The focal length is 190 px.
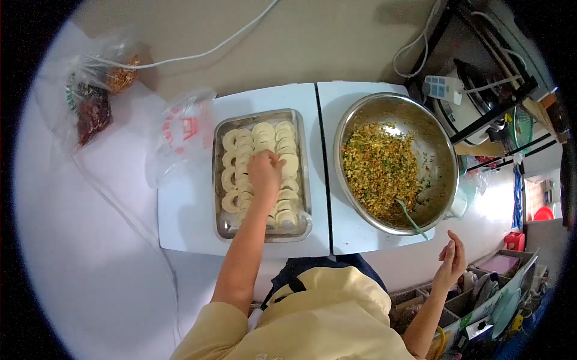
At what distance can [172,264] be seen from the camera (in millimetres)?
541

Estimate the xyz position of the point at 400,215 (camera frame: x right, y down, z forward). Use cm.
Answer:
(28.5, 8.0, 43.1)

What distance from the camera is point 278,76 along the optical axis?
0.590 meters

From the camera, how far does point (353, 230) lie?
0.473 meters

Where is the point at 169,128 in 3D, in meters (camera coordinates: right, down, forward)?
(-0.446, -0.205, 0.527)

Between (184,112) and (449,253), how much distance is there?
0.841 m

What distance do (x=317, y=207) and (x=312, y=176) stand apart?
86mm

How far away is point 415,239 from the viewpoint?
430 millimetres

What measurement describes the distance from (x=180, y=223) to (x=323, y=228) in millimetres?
478

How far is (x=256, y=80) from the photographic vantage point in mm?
587

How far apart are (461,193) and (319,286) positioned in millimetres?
1510

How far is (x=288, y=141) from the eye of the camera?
50.0 centimetres

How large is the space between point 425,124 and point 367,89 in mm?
221

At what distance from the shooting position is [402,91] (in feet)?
1.641

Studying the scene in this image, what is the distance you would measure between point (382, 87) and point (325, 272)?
1.925 ft

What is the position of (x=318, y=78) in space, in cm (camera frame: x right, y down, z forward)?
(9.0, -38.9, 58.4)

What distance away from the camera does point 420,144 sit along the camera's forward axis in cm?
46.2

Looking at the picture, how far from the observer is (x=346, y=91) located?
51.3 cm
